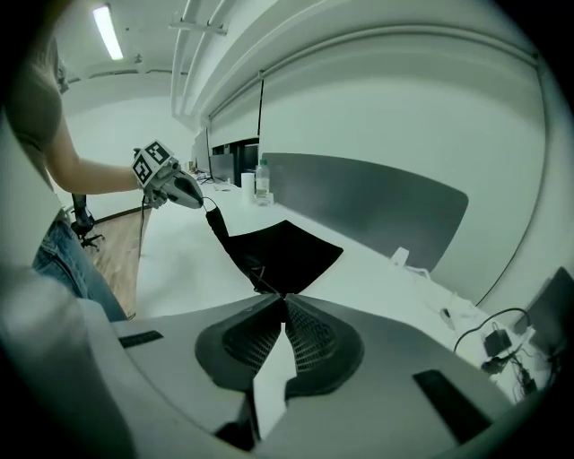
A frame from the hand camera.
Depth to the point at <284, 251>, please. Give it in cm. Tell me briefly. Answer: Depth: 36.0 cm.
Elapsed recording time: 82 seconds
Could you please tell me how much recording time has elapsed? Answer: 82 seconds
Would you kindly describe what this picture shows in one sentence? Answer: A wide-angle view from a gripper shows a long white table with a black fabric item on it, while a person on the left holds another gripper device with black-and-white markers near the fabric.
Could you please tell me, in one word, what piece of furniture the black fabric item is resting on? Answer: Table
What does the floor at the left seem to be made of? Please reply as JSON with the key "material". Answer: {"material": "wood"}
